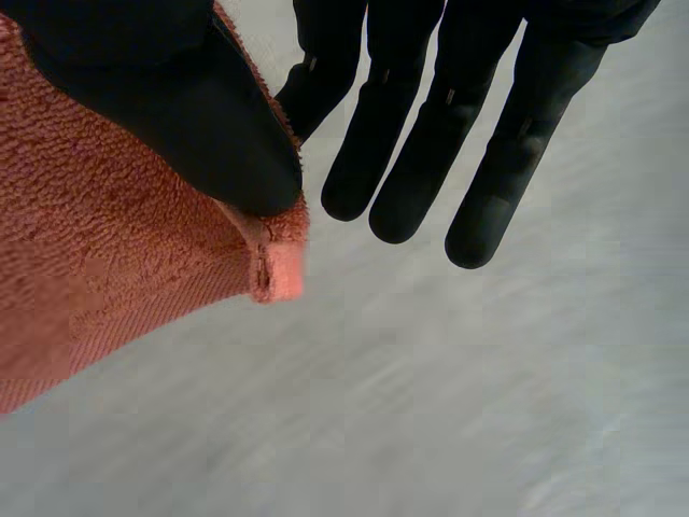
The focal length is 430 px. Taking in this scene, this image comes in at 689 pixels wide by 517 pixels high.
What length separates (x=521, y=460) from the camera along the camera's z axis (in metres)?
0.779

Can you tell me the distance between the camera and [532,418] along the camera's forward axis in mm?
774

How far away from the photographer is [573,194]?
2.420 ft

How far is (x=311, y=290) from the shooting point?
23.42 inches

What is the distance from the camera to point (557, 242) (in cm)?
74.0

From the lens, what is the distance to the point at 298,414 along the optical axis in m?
0.613

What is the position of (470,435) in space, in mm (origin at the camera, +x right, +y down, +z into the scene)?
(225, 312, 729)

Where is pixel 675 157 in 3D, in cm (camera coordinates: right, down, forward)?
(64.7, -18.8, 81.1)

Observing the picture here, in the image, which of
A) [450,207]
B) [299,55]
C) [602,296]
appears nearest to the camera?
[299,55]

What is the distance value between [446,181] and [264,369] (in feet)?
1.270

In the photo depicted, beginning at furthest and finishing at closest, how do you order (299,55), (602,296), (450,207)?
(602,296)
(450,207)
(299,55)

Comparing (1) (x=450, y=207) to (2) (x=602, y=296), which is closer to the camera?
(1) (x=450, y=207)

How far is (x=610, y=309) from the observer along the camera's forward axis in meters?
0.808

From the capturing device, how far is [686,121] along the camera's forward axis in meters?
0.806

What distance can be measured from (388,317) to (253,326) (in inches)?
7.94

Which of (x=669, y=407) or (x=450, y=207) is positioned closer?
(x=450, y=207)

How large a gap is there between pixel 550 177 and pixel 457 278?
0.244m

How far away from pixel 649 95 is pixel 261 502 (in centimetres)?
95.1

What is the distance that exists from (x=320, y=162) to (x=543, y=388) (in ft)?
1.900

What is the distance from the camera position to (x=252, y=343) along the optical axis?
576 mm

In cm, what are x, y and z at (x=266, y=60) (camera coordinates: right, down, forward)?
(-9.4, -24.6, 53.6)

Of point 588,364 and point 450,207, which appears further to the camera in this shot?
point 588,364

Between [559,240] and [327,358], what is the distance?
456mm
